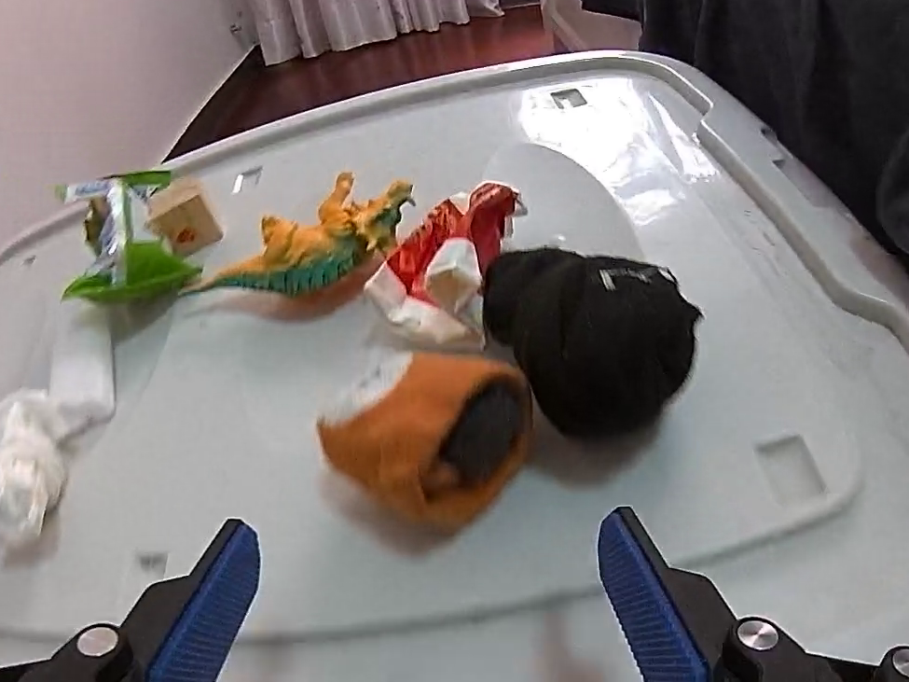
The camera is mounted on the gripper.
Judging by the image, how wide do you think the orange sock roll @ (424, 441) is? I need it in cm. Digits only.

5.3

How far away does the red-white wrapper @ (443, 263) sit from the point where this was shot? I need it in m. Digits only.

0.198

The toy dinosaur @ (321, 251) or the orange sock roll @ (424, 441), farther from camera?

toy dinosaur

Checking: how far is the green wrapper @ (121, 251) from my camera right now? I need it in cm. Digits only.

27.1

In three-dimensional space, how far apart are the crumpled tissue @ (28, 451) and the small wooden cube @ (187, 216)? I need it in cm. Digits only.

16.7

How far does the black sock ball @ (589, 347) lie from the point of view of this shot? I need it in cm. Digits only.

15.4

